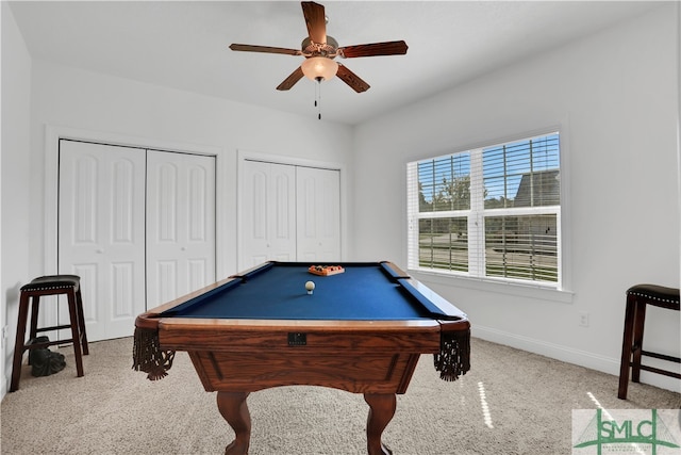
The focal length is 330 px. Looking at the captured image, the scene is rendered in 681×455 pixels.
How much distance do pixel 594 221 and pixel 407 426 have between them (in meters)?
2.11

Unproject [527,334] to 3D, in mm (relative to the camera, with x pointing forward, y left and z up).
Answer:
(3004, -1681, -958)

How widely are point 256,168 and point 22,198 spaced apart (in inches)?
86.5

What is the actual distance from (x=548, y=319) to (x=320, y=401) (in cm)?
208

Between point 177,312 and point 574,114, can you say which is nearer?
point 177,312

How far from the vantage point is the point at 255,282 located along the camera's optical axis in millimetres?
2018

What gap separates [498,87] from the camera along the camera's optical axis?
3.21 metres

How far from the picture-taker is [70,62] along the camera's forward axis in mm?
3027

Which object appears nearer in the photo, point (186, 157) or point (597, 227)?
point (597, 227)

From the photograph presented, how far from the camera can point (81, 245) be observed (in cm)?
317

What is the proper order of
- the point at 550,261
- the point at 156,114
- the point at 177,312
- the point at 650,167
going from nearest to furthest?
the point at 177,312
the point at 650,167
the point at 550,261
the point at 156,114

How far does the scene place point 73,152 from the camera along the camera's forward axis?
3.15 metres

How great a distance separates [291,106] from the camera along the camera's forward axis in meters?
4.17

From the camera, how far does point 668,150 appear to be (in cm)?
223

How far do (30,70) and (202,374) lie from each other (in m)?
3.35

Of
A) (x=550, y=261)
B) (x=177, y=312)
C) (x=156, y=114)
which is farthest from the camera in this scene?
(x=156, y=114)

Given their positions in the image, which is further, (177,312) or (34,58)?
(34,58)

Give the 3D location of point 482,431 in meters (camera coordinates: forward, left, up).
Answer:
(1.78, -0.76, -1.09)

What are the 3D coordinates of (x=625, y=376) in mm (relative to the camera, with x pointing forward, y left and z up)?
(2104, -1795, -939)

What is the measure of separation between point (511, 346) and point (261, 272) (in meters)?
2.39

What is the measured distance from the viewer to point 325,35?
201cm

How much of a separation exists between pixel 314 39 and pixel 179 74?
1933mm

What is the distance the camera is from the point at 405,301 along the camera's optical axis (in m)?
1.55
